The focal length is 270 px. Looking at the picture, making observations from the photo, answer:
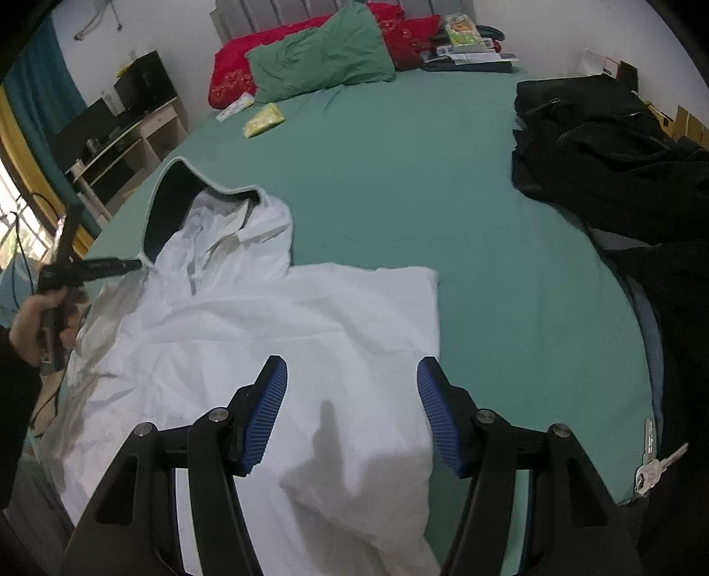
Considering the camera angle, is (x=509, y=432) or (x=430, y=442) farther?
(x=430, y=442)

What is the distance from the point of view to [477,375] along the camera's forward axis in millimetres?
160

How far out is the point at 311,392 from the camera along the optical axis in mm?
173

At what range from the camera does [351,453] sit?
0.143 metres

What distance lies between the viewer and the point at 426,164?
0.312m

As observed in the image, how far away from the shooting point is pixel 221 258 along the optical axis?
0.862ft

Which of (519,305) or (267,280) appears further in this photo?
(267,280)

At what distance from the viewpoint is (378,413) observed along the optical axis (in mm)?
154

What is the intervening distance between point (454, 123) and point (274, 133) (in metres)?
0.397

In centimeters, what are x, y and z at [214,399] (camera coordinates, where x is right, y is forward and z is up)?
(-11.1, 18.5, -8.5)

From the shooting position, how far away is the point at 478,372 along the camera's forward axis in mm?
161

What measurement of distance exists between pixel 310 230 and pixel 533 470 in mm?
278

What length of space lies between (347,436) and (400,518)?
63 millimetres

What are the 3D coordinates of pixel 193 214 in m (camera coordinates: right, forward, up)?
(-0.241, 0.346, 0.118)

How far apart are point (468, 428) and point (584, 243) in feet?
0.786

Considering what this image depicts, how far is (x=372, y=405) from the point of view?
0.158m

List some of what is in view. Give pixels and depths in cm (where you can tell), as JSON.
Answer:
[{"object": "yellow packet", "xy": [264, 120], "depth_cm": 56.7}, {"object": "white hooded garment", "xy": [274, 337], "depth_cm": 20.4}, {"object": "green bed sheet", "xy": [399, 186], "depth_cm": 29.4}, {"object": "green pillow", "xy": [323, 58]}, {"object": "black garment", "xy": [598, 146]}]

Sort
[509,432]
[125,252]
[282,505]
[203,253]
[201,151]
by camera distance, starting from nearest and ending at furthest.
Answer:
1. [509,432]
2. [282,505]
3. [203,253]
4. [125,252]
5. [201,151]
